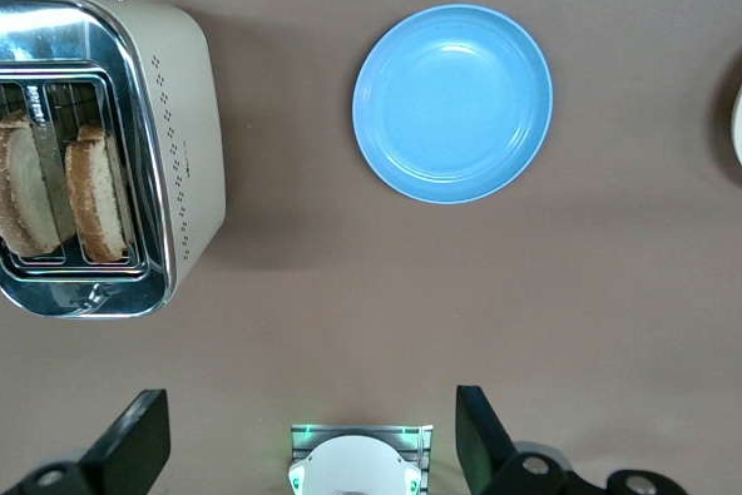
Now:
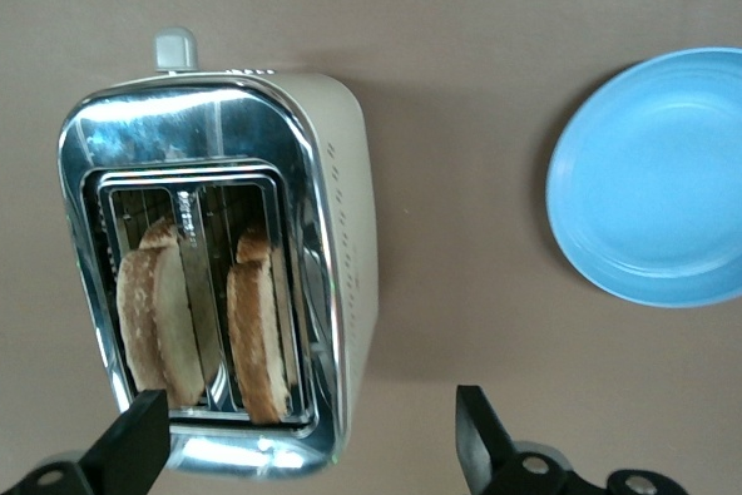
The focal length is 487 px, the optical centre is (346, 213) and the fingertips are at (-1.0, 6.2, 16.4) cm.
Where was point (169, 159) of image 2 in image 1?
[18, 59]
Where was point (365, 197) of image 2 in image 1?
[204, 107]
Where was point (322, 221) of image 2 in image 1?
[144, 113]
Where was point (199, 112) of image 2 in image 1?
[40, 22]
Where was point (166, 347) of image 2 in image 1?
[19, 201]
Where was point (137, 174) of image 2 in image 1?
out of view
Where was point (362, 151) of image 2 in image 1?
[203, 70]
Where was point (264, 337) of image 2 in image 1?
[94, 192]
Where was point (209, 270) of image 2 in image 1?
[58, 149]
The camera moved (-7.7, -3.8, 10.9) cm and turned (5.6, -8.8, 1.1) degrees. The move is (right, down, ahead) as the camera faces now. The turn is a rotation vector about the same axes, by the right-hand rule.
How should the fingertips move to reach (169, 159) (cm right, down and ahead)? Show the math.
Match in image 1: (18, 59)
Lens distortion: too large to triangulate
Depth ≈ 25.0 cm
Right of the camera = (x − centre x) × depth ÷ focal length = (169 − 346) × 25.0 ÷ 487 = -9.1 cm
Down from the camera = (y − centre y) × depth ÷ focal length = (159 − 213) × 25.0 ÷ 487 = -2.8 cm
From the fingertips = (right, down, depth) − fingertips = (-9.1, -2.8, 25.0) − (-1.0, 6.2, 16.4) = (-8.1, -9.0, 8.6) cm
Would closing now pinch that exact spot? no
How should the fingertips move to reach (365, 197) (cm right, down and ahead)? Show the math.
Match in image 1: (204, 107)
Lens distortion: small
Without the rotation = (204, 107) rotated by (-5.6, 8.8, -1.1) degrees = (282, 160)
Shift in x = 282 − 365 = -83 px
Pixels from centre = 282 − 346 = -64 px
Depth = (focal length × move right − pixels from centre × move ahead) ÷ shift = (487 × (-7.7) − (-64) × 10.9) ÷ (-83) = (-3749.9 − (-697.6)) ÷ (-83) = -3052.3 ÷ (-83) = 36.8 cm
Right of the camera = (x − centre x) × depth ÷ focal length = (365 − 346) × 36.8 ÷ 487 = 1.4 cm
Down from the camera = (y − centre y) × depth ÷ focal length = (197 − 213) × 36.8 ÷ 487 = -1.2 cm
From the fingertips = (right, down, depth) − fingertips = (1.4, -1.2, 36.8) − (-1.0, 6.2, 16.4) = (2.4, -7.4, 20.4) cm
Would closing now pinch that exact spot? no
